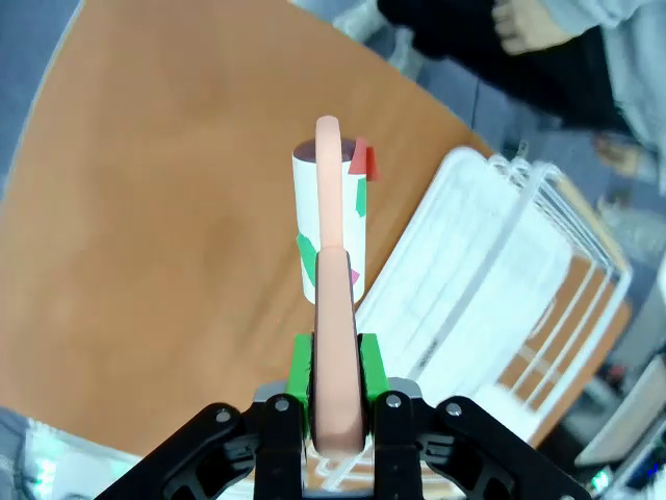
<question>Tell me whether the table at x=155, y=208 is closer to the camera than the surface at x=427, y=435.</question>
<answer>no</answer>
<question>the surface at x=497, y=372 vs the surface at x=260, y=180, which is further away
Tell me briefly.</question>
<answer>Looks like the surface at x=497, y=372.</answer>
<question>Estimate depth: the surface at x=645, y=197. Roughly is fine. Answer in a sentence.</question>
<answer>I'd say 2.02 m.</answer>
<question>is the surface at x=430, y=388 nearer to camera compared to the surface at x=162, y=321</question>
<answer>no</answer>
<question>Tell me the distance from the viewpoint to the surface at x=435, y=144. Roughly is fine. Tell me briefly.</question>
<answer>Maybe 0.41 m.</answer>
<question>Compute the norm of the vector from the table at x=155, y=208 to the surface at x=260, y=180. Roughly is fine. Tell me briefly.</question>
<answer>Just about 0.11 m.</answer>
